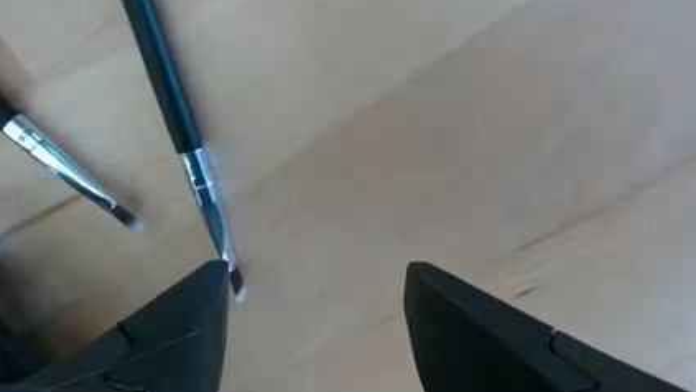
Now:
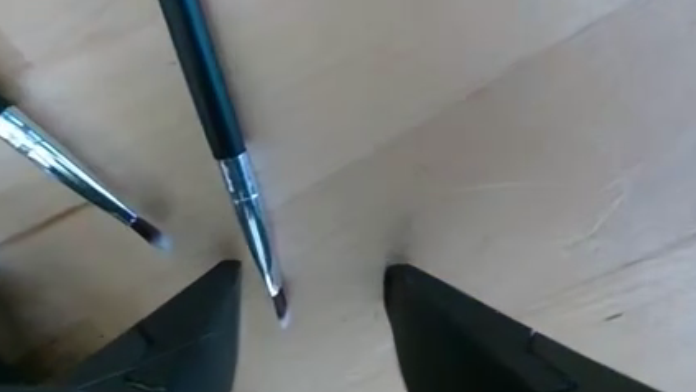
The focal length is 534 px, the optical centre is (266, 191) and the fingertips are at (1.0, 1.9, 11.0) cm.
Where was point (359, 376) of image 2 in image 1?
[316, 348]
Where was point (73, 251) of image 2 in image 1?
[66, 236]
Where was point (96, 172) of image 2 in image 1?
[84, 167]
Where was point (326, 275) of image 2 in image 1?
[280, 255]
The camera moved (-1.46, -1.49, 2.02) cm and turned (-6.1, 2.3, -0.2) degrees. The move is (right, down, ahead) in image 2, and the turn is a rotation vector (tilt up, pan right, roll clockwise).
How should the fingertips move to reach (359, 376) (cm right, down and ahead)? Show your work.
Same point in image 1: (316, 348)
Lens distortion: small
Corrected for the turn = (316, 348) rotated by (6.1, -2.3, 0.2) degrees = (293, 288)
Shift in y = 288 - 376 = -88 px
Pixels from centre = 288 - 191 = 97 px
Depth = (focal length · move down - pixels from centre · move ahead) / shift = (534 · (-1.49) - 97 · 2.02) / (-88) = (-795.66 - 195.94) / (-88) = -991.6 / (-88) = 11.3 cm
Right of the camera = (x - centre x) · depth / focal length = (359 - 266) · 11.3 / 534 = 2.0 cm
Down from the camera = (y - centre y) · depth / focal length = (376 - 191) · 11.3 / 534 = 3.9 cm
From the fingertips = (right, down, depth) - fingertips = (2.0, 3.9, 11.3) - (1.0, 1.9, 11.0) = (1.0, 2.0, 0.3) cm
Between the fingers? no
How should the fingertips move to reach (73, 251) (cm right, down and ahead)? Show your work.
Same point in image 1: (66, 236)
Lens distortion: small
Corrected for the turn = (66, 236) rotated by (6.1, -2.3, 0.2) degrees = (42, 179)
Shift in y = 179 - 251 = -72 px
Pixels from centre = 179 - 191 = -12 px
Depth = (focal length · move down - pixels from centre · move ahead) / shift = (534 · (-1.49) - (-12) · 2.02) / (-72) = (-795.66 - (-24.24)) / (-72) = -771.42 / (-72) = 10.7 cm
Right of the camera = (x - centre x) · depth / focal length = (73 - 266) · 10.7 / 534 = -3.9 cm
Down from the camera = (y - centre y) · depth / focal length = (251 - 191) · 10.7 / 534 = 1.2 cm
From the fingertips = (right, down, depth) - fingertips = (-3.9, 1.2, 10.7) - (1.0, 1.9, 11.0) = (-4.9, -0.7, -0.3) cm
Between the fingers? maybe
